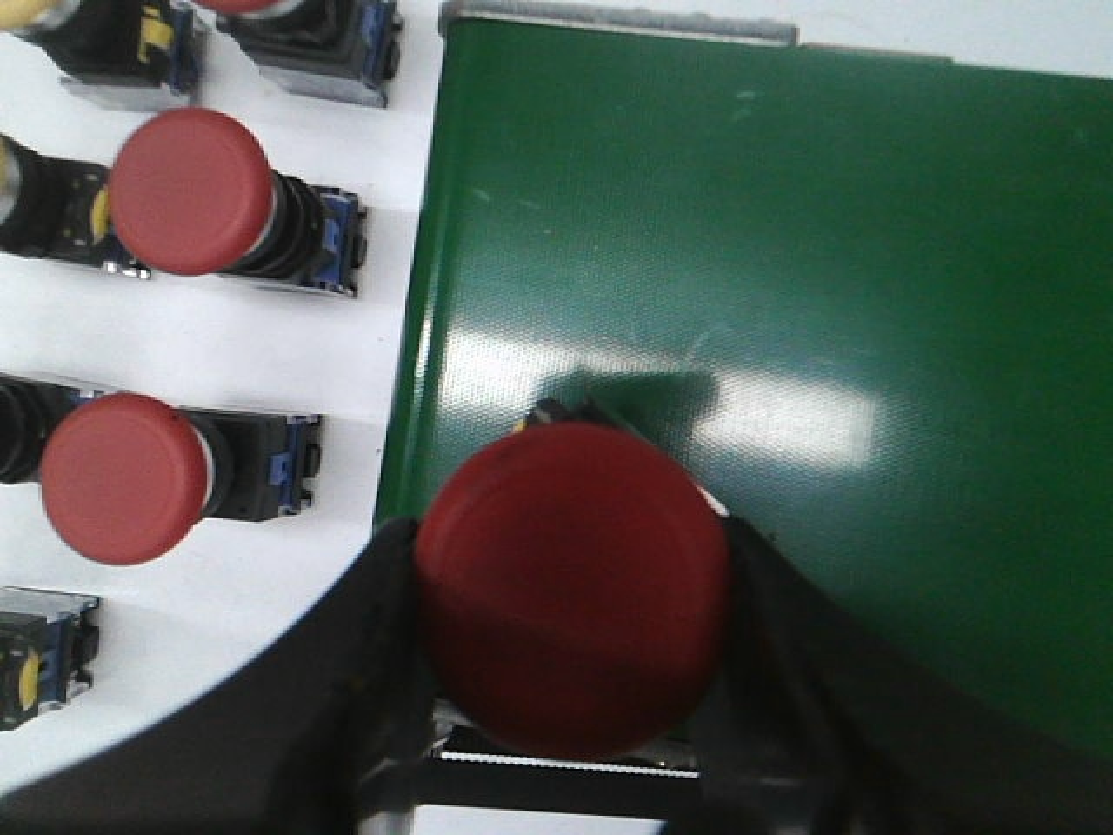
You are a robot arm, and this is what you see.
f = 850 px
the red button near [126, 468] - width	3.7 centimetres.
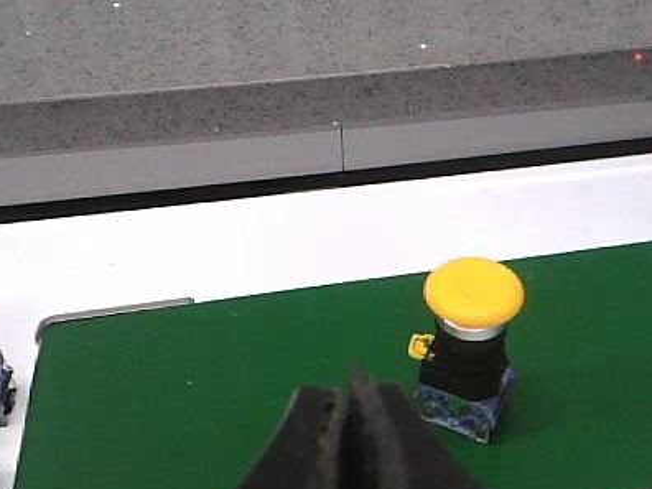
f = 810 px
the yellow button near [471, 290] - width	3.8 centimetres.
